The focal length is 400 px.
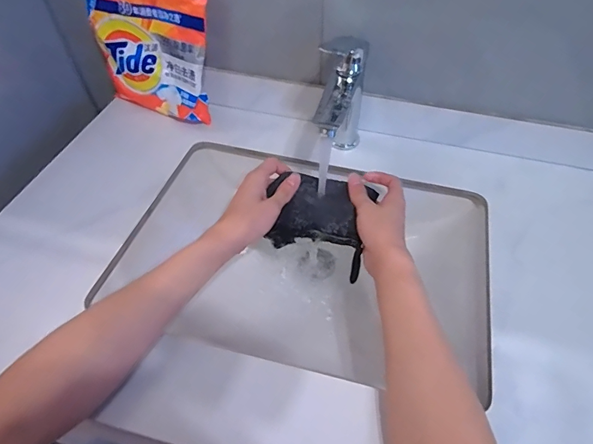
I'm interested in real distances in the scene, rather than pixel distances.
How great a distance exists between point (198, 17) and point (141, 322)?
1.291 feet

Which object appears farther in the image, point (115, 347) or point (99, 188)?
point (99, 188)

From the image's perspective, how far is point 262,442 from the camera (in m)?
0.366

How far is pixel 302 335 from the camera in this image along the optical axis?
0.553 meters

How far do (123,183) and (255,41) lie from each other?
289 millimetres

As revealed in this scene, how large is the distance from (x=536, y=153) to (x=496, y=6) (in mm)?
217

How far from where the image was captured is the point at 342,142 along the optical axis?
60.8 cm

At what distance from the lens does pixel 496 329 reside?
42.4 centimetres

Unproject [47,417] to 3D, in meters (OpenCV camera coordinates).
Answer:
(-0.201, 0.159, 0.341)

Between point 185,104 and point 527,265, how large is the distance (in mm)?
523

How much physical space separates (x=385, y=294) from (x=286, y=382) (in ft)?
0.433

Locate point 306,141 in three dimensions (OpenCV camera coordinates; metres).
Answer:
(0.017, -0.127, 0.631)

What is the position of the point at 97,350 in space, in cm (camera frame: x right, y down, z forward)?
(-17.9, 11.6, 37.7)

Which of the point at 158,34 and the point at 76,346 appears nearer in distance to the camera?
the point at 76,346

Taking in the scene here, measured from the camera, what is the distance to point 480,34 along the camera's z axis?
55.9cm

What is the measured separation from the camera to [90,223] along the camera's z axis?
1.806 ft

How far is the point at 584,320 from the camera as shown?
0.411 metres

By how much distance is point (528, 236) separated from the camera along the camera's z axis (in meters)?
0.490

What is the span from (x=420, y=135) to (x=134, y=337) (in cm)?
48.4

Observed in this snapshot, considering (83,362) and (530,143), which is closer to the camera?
(83,362)

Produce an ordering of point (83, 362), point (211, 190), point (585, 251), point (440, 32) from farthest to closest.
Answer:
point (211, 190) → point (440, 32) → point (585, 251) → point (83, 362)

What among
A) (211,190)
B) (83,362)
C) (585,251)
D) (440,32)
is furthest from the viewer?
(211,190)

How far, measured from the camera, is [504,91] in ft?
1.876
